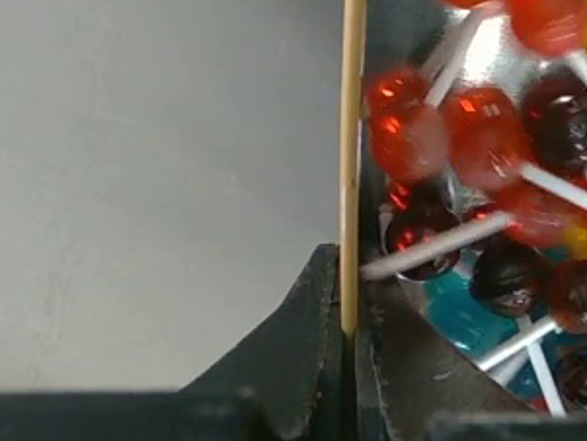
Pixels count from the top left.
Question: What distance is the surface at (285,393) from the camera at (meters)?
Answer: 0.081 m.

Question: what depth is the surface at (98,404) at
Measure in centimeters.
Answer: 3.6 cm.

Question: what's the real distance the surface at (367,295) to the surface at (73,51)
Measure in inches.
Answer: 4.8 in.

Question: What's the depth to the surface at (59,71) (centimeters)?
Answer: 20.4 cm.

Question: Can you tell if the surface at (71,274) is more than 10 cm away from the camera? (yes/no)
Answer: Yes.

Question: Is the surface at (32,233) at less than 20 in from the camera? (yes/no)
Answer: Yes.

